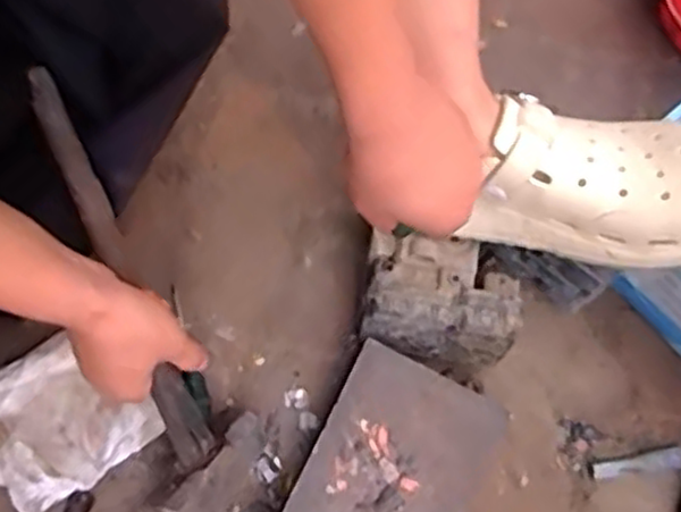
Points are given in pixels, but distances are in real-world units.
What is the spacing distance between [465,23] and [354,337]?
0.287 m

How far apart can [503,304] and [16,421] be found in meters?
0.390

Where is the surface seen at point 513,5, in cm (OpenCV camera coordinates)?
(17.1, -25.1, 78.7)

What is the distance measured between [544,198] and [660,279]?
14.3 centimetres

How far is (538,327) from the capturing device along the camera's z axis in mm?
685

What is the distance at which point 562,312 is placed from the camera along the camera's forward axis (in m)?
0.684

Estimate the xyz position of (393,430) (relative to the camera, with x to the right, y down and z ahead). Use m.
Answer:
(0.036, 0.126, 0.602)

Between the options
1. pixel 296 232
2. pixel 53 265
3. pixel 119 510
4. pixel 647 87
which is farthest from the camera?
pixel 647 87

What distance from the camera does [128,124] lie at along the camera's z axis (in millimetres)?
486

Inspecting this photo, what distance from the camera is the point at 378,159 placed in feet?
1.324

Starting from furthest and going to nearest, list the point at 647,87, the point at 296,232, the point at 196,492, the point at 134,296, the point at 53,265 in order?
the point at 647,87, the point at 296,232, the point at 196,492, the point at 134,296, the point at 53,265

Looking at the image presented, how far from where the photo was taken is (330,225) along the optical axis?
2.295 feet

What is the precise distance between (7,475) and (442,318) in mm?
353

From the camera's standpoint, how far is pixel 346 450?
0.595 metres

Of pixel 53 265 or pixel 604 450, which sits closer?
pixel 53 265

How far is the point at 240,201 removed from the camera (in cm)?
69.6

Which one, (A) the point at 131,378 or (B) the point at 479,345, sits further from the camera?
(B) the point at 479,345

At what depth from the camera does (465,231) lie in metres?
0.591

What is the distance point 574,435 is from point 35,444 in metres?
0.431

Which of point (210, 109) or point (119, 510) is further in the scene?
point (210, 109)

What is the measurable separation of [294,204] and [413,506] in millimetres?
265

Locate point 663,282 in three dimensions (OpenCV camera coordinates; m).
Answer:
(0.238, 0.017, 0.618)

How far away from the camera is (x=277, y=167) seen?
2.331 feet
